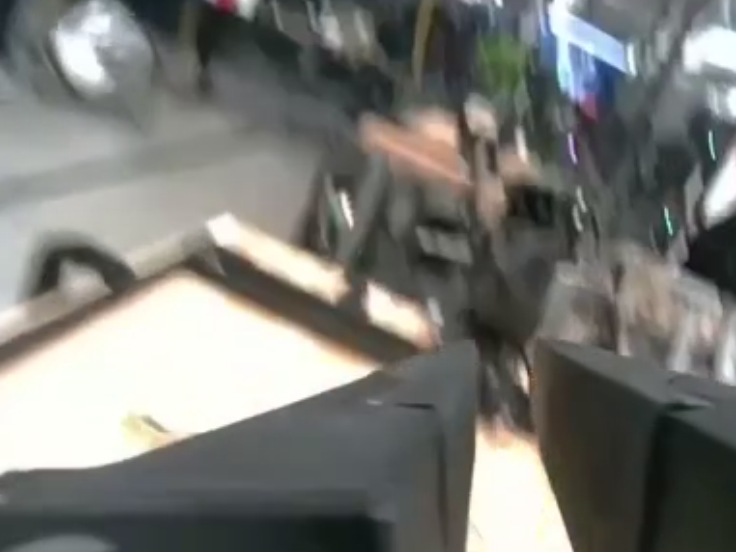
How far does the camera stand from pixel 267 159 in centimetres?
359.3

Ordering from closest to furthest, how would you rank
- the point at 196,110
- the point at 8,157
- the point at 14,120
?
the point at 8,157
the point at 14,120
the point at 196,110

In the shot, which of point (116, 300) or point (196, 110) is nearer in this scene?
point (116, 300)

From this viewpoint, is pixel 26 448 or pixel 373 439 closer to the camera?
pixel 373 439

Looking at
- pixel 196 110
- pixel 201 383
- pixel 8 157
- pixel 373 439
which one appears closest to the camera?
pixel 373 439

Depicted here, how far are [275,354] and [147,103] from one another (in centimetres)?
340.8

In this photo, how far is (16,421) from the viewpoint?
18.85 inches

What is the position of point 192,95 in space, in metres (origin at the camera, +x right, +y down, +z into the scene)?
(-1.069, -1.119, 4.000)

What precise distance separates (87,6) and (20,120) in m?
0.90

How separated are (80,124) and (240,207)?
2.916 feet

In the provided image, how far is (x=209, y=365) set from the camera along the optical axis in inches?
23.80

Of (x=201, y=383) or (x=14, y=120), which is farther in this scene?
(x=14, y=120)

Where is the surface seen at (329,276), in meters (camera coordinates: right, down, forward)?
(-0.046, 0.001, 0.815)

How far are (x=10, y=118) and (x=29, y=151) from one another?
1.080 ft

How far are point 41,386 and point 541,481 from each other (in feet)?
1.48

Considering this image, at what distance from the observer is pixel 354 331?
73.2 centimetres

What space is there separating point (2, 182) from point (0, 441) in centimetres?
229.5

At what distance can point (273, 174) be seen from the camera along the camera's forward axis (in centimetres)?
342.2

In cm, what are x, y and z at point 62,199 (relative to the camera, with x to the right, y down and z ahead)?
(-112.4, -28.7, 247.8)

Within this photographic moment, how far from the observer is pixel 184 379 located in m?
0.58

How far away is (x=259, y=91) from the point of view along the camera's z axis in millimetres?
3889

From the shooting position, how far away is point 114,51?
3.56 m

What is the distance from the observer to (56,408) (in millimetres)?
502
